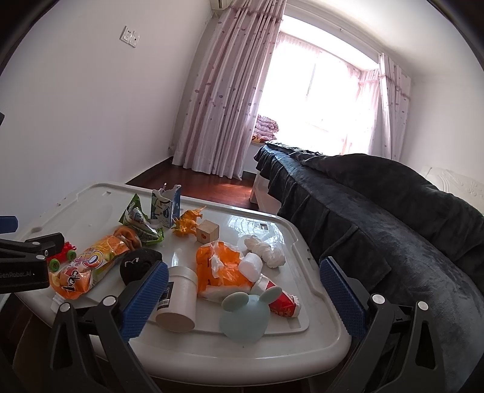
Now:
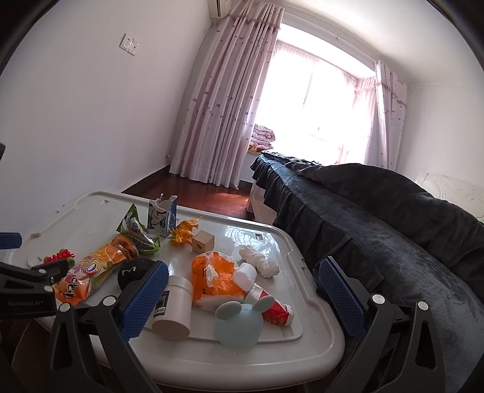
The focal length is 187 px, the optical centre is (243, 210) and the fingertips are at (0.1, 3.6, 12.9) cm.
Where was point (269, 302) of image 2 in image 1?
[276, 293]
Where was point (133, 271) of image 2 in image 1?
[136, 262]
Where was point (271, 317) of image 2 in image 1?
[278, 308]
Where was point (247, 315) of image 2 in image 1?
[254, 306]
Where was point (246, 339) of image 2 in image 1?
[252, 331]
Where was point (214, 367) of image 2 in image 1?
[219, 360]
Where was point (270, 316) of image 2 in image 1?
[277, 308]
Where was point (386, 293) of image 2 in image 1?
[393, 285]
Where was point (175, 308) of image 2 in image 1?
[179, 299]
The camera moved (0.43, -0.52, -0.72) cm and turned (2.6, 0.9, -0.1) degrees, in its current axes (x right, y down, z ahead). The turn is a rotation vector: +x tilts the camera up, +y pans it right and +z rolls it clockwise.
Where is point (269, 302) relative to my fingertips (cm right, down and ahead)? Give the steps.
In image 1: (276, 293)
Lens distortion: small
Corrected for the turn = (276, 293) rotated by (-2.6, -0.9, 0.1) degrees = (274, 303)
Shift in x = 274 − 269 = 5 px, too small to triangulate
Depth ≈ 21.1 cm
Right of the camera ≈ 3.2 cm
Down from the camera ≈ 11.5 cm
From the fingertips = (right, down, depth) − fingertips = (3.2, 11.5, 21.1) − (0.1, 3.6, 12.9) = (3.1, 7.9, 8.2) cm
If I closed now, would that point be between the fingertips? no
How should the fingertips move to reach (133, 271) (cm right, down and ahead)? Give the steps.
In image 1: (136, 262)
Lens distortion: too large to triangulate
Depth ≈ 20.3 cm
Right of the camera ≈ -14.3 cm
Down from the camera ≈ 7.9 cm
From the fingertips = (right, down, depth) − fingertips = (-14.3, 7.9, 20.3) − (0.1, 3.6, 12.9) = (-14.4, 4.3, 7.4) cm
If I closed now, would that point be between the fingertips? no
